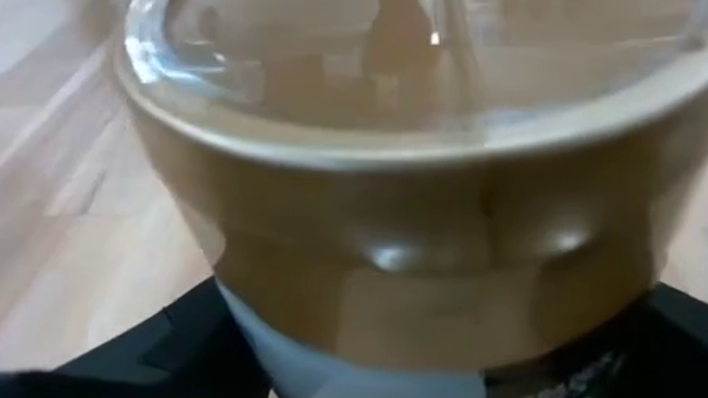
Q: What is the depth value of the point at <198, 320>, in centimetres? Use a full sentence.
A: The point at <198, 320> sits 7 cm from the camera.
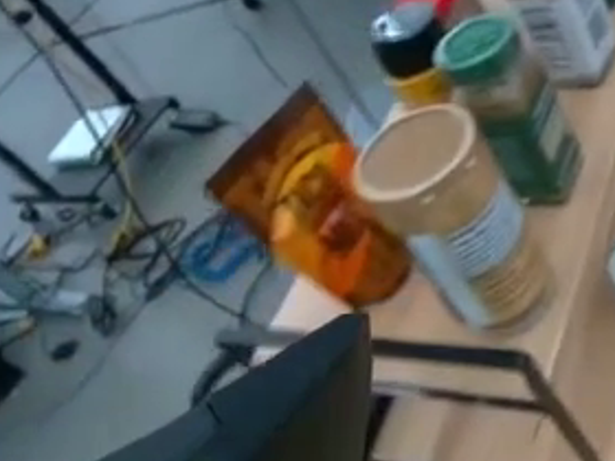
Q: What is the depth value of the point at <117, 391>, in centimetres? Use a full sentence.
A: The point at <117, 391> sits 215 cm from the camera.
